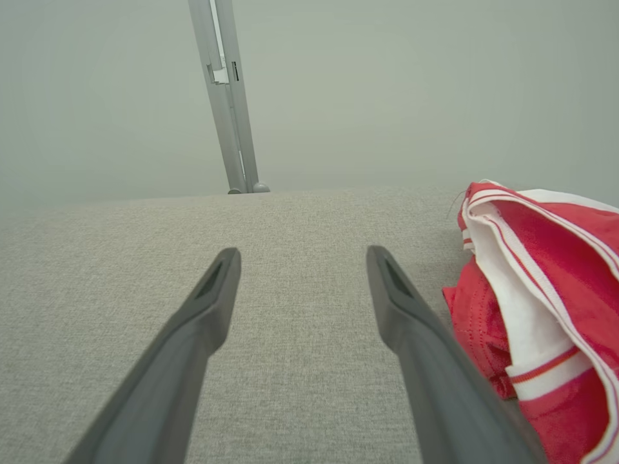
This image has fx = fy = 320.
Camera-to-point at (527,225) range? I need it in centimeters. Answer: Roughly 20.2cm from the viewpoint.
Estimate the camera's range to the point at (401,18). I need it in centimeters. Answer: Its depth is about 52.6cm.
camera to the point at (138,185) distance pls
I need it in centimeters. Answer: The camera is 69.4cm from the point at (138,185).
